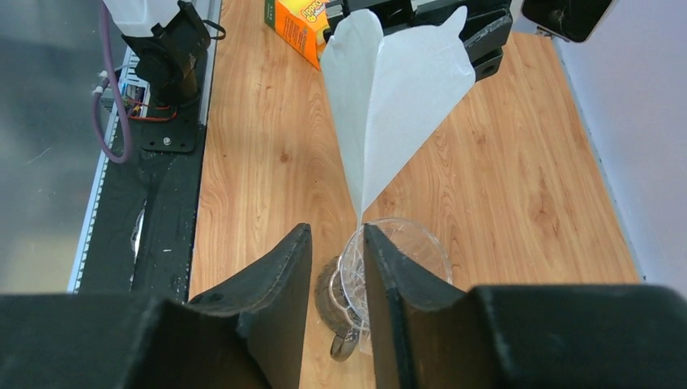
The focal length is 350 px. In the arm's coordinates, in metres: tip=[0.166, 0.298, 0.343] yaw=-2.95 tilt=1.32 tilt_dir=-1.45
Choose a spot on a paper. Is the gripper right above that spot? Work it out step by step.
Paper: pixel (425, 80)
Going straight down, the gripper lands at: (273, 312)
Error right in the image ≈ 0.044 m
Error up in the image ≈ 0.076 m
Image right, in the arm's axes = (cos(yaw), sin(yaw)) = (cos(-2.95), sin(-2.95)) = (-0.982, -0.190)
Image up, in the arm's axes = (-sin(yaw), cos(yaw)) = (0.190, -0.982)
Move = error right × image right + error up × image up = 0.044 × (-0.982, -0.190) + 0.076 × (0.190, -0.982) = (-0.029, -0.083) m
Target = tip + move = (0.166, 0.298) + (-0.029, -0.083) = (0.137, 0.215) m
Distance to move = √((-0.029)² + (-0.083)²) = 0.088 m
Lined up (within 0.02 m)? 0.088 ≥ 0.02, so no
